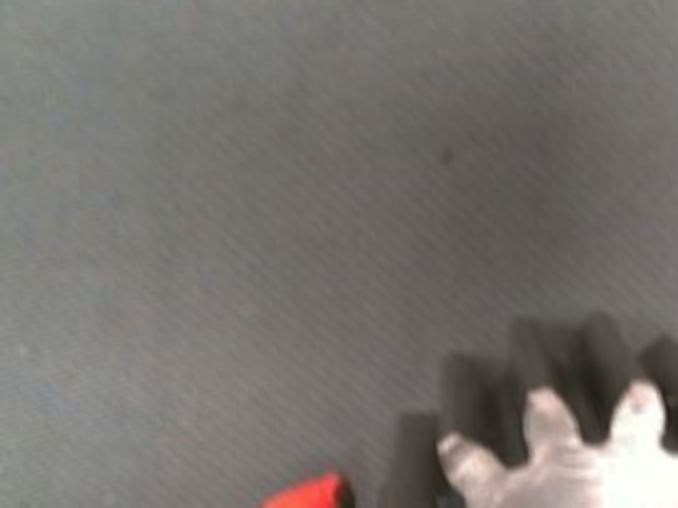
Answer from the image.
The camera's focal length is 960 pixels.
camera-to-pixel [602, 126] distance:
9.6 centimetres
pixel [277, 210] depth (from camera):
10.1 centimetres
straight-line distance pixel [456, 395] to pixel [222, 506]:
3.2 centimetres
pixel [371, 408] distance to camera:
10.4 centimetres
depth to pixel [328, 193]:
10.0 centimetres
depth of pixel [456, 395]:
9.2 centimetres
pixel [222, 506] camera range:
10.8 centimetres
